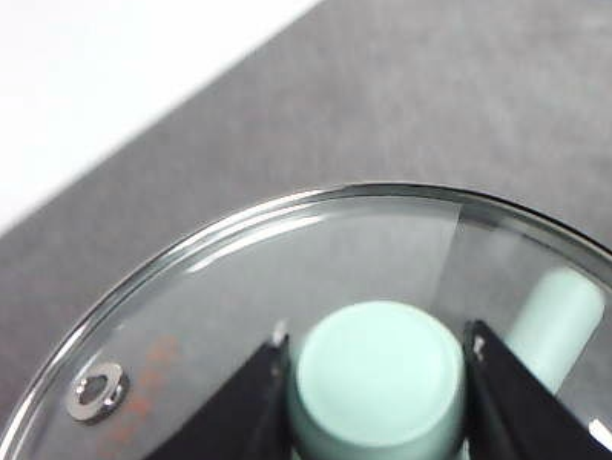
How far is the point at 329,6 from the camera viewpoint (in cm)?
76.7

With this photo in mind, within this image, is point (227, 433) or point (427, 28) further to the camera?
point (427, 28)

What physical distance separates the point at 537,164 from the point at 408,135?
111 millimetres

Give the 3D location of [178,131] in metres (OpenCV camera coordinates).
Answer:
(-0.112, -0.088, 0.625)

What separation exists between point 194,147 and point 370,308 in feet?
1.66

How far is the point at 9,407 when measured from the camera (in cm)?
44.0

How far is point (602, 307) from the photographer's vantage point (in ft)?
0.57

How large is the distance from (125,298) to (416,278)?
0.07 metres

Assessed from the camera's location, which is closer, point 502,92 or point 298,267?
point 298,267

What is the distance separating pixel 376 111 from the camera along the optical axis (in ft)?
2.01

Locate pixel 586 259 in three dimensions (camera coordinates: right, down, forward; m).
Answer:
(0.074, 0.008, 0.179)

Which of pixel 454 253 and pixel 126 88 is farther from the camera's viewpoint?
pixel 126 88

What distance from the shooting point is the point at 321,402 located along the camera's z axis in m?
0.11

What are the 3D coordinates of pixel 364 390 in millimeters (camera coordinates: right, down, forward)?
(9, 24, 108)

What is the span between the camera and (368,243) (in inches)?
7.64

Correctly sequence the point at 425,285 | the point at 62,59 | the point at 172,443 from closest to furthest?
the point at 172,443, the point at 425,285, the point at 62,59

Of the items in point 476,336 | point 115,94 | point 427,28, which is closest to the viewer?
point 476,336

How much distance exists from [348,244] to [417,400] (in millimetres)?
91

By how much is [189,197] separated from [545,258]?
406 mm

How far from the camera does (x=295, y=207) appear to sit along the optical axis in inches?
7.69

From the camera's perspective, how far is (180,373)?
0.17 metres

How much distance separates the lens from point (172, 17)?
0.62 meters

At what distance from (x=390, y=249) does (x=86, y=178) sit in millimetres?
448
